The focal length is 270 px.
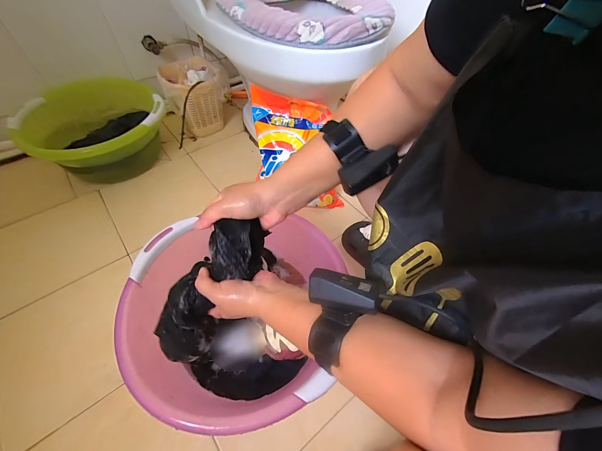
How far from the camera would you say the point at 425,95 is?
0.927 ft

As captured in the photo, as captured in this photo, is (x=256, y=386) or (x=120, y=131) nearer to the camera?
(x=256, y=386)

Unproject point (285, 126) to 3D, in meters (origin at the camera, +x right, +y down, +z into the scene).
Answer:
(-0.043, -0.278, 0.749)

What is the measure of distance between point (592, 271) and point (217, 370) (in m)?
0.551

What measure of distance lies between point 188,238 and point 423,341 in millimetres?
483

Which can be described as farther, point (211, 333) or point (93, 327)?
point (93, 327)

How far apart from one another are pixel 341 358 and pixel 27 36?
129.6cm

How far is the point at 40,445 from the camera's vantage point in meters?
0.473

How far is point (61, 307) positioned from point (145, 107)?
0.759 m

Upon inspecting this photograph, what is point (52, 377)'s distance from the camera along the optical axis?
560 mm

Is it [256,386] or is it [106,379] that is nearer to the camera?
[256,386]

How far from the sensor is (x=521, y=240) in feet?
0.455

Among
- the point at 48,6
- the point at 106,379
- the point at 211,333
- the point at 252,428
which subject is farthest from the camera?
the point at 48,6

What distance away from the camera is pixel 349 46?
0.545 metres

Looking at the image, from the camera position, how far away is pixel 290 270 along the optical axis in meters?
0.634

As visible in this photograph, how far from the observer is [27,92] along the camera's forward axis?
37.56 inches

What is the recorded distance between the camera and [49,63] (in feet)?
2.981

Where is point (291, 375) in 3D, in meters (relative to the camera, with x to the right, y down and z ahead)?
(-0.017, 0.267, 0.475)

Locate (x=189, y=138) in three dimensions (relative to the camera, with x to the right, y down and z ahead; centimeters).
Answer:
(-43.9, -34.0, 104.8)

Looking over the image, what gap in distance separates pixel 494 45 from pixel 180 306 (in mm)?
405

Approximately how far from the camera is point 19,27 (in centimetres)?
82.3

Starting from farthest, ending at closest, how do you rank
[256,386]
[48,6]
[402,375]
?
[48,6], [256,386], [402,375]

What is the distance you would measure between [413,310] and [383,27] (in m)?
0.579
